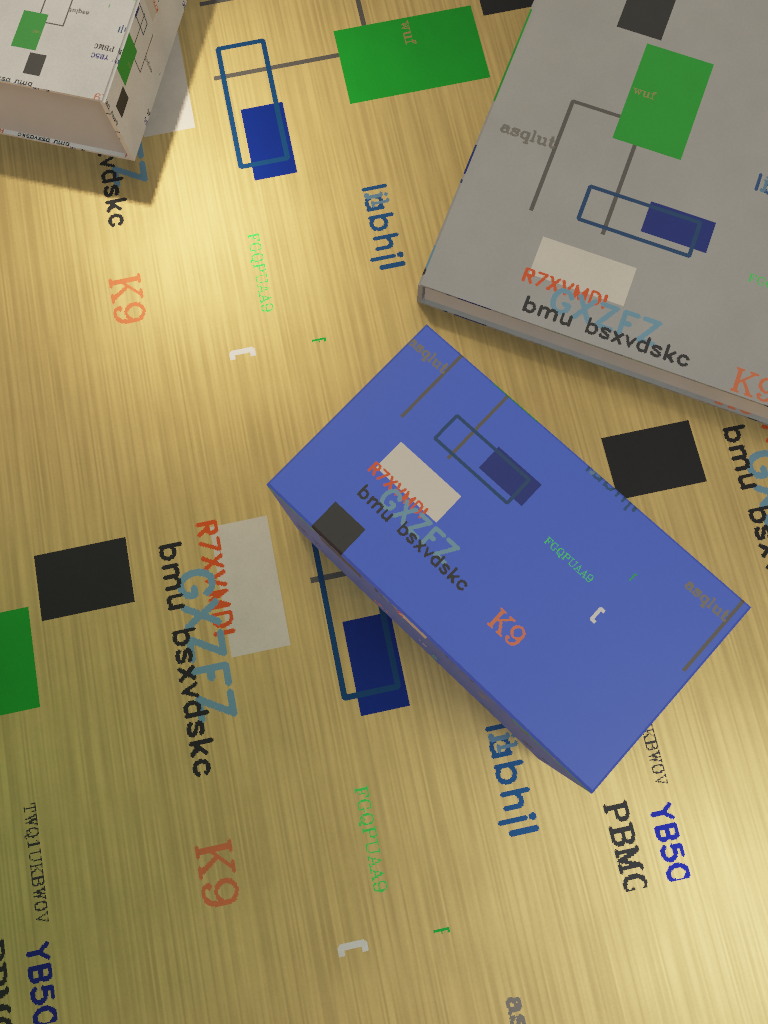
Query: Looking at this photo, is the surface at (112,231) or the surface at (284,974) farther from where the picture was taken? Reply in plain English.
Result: Comparing how far the surface at (112,231) and the surface at (284,974) are from the camera, the farther is the surface at (112,231).
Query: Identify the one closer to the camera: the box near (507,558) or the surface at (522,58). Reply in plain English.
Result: Weighing the box near (507,558) against the surface at (522,58) for camera distance, the nearer is the box near (507,558).
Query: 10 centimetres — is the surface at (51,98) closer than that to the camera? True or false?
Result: False.
